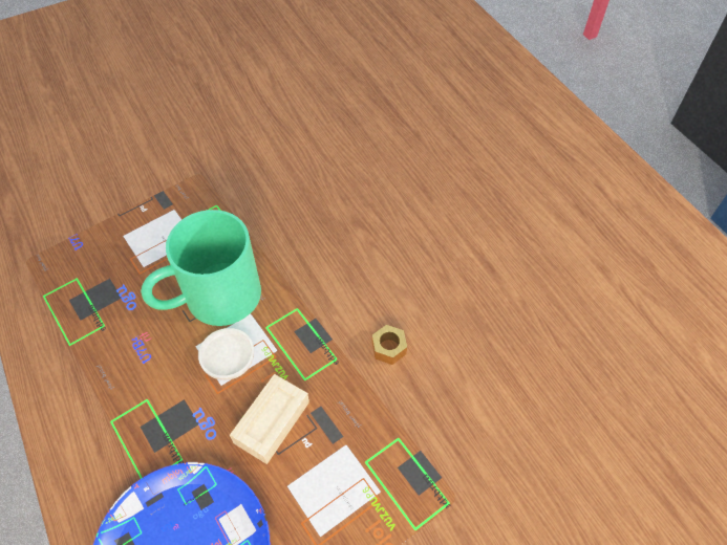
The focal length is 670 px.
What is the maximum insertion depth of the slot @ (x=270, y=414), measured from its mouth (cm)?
0.3
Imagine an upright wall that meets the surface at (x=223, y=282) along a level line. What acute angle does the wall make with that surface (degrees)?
0
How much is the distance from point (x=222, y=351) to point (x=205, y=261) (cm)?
10.6
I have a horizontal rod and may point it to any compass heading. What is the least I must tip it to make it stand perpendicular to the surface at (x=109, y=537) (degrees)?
51
